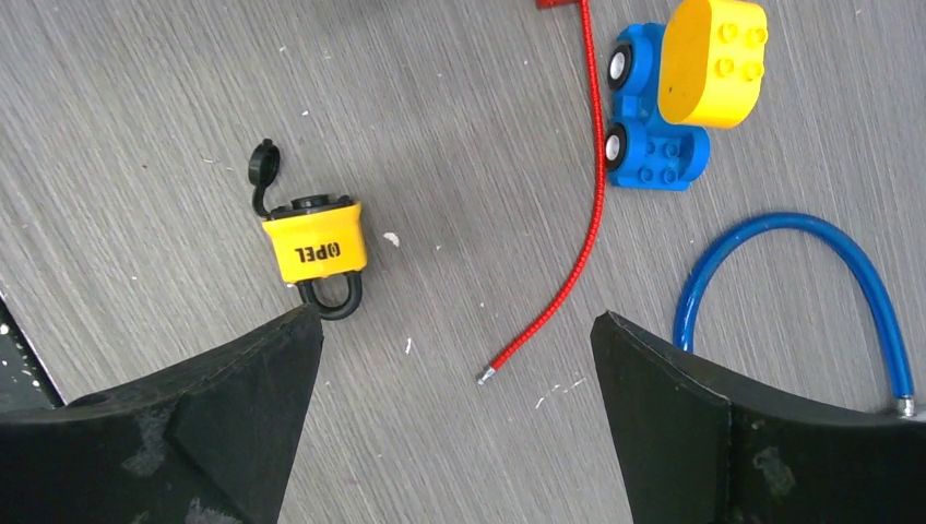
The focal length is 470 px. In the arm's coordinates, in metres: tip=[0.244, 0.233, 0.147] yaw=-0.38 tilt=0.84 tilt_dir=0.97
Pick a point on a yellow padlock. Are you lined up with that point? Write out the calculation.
Yellow padlock: pixel (313, 229)
Spot straight below the gripper: (406, 275)
Offset right in the image: about -0.050 m
Offset up in the image: about 0.026 m
Image right, in the arm's axes = (cos(yaw), sin(yaw)) = (cos(-0.38), sin(-0.38)) = (0.929, -0.371)
Image up, in the arm's axes = (-sin(yaw), cos(yaw)) = (0.371, 0.929)
Move = offset right * image right + offset up * image up = -0.050 * (0.929, -0.371) + 0.026 * (0.371, 0.929) = (-0.037, 0.043) m
Goal = tip + move = (0.244, 0.233) + (-0.037, 0.043) = (0.207, 0.276) m
Distance to move = sqrt((-0.037)^2 + 0.043^2) = 0.057 m
Lined up (within 0.02 m)? 0.057 >= 0.02, so no
